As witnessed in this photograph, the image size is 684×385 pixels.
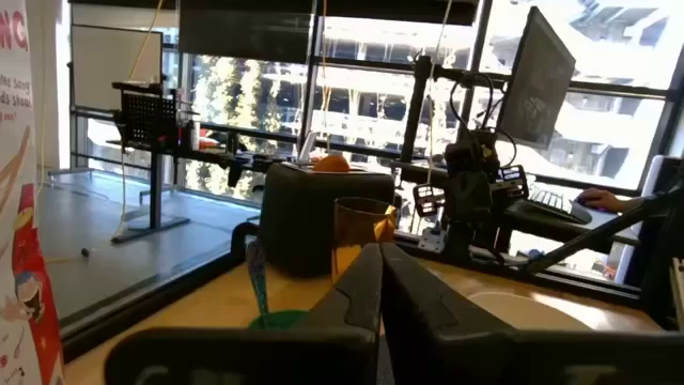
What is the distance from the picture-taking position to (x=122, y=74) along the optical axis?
3.776 m

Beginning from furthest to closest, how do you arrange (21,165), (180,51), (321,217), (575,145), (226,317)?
(180,51)
(575,145)
(321,217)
(226,317)
(21,165)

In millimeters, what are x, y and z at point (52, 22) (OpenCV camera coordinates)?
(-3206, -1898, 3758)

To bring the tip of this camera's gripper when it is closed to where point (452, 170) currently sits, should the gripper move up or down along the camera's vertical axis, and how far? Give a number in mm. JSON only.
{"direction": "up", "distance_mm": 65}

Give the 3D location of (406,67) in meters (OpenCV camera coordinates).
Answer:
(0.586, -1.221, 3.289)

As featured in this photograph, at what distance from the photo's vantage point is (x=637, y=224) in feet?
2.284

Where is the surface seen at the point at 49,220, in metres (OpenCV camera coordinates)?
(-2.416, 0.202, 2.796)

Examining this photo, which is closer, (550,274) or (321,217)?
(321,217)

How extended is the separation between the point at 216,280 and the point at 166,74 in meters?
3.991

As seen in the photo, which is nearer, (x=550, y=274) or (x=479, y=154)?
(x=479, y=154)

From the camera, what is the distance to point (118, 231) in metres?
2.802

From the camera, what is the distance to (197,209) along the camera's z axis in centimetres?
365.5

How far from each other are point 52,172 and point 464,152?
489.1cm

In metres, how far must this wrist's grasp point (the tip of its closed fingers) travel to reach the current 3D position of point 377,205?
0.404

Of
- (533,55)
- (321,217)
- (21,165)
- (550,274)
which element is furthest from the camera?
(533,55)

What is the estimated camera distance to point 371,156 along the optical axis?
3514 mm

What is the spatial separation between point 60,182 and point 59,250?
6.244 ft

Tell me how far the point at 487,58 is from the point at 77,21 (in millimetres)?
4485

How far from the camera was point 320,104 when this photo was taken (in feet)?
11.679

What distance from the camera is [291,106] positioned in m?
3.632

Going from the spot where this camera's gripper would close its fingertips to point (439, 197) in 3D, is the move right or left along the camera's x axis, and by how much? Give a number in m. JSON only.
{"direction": "right", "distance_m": 0.159}

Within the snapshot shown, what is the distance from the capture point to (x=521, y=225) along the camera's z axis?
105.7 cm

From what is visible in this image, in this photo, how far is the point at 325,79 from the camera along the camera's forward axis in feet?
11.488

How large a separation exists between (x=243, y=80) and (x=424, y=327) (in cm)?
402.2

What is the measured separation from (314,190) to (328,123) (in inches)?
122.54

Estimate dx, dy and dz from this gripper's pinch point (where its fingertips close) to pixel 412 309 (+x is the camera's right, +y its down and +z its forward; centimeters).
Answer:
(0.3, 0.4, -4.0)

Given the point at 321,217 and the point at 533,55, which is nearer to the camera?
the point at 321,217
